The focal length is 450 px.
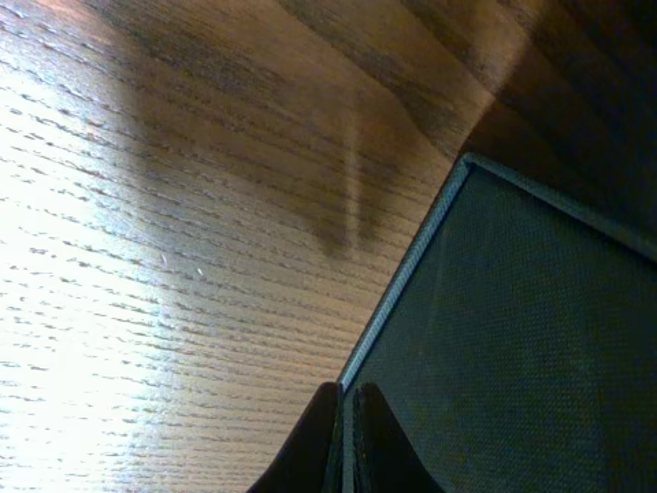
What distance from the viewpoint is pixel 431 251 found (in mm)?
125

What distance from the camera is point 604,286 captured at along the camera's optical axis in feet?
0.280

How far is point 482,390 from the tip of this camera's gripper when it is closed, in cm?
3.4

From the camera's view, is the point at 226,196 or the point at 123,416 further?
the point at 123,416

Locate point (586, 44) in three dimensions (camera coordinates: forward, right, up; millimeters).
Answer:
(109, 65, 51)

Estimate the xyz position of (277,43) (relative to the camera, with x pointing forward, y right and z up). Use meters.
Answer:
(0.087, -0.010, 0.040)

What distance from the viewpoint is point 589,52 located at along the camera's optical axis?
11.0cm

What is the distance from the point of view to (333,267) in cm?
11.9

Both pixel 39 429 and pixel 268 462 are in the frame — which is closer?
pixel 39 429

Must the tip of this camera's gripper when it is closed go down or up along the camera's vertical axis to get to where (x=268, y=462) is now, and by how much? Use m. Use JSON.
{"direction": "down", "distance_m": 0.039}

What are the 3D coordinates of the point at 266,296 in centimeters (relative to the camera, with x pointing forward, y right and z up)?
(11.7, -1.6, -1.3)

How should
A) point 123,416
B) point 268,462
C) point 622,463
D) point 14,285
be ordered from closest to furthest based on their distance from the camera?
1. point 622,463
2. point 14,285
3. point 123,416
4. point 268,462

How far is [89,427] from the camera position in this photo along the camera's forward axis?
0.394ft

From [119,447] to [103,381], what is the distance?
2.6 centimetres

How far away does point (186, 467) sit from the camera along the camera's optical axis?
139 millimetres

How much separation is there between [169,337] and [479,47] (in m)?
0.103

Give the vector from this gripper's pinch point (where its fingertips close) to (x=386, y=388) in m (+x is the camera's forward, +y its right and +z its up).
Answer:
(0.033, 0.014, -0.007)

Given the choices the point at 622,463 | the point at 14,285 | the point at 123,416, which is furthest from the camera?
the point at 123,416

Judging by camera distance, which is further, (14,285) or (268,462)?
(268,462)

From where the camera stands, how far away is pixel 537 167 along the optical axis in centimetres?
12.4

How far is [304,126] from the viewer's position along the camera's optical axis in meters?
0.097

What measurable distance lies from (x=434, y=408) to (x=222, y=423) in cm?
6.4

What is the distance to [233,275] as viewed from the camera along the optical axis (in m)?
0.111

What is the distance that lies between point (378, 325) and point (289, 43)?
0.082m

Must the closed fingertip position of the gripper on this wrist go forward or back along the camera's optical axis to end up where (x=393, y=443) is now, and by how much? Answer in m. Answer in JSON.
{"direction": "back", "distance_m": 0.029}

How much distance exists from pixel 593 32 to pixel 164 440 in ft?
0.525
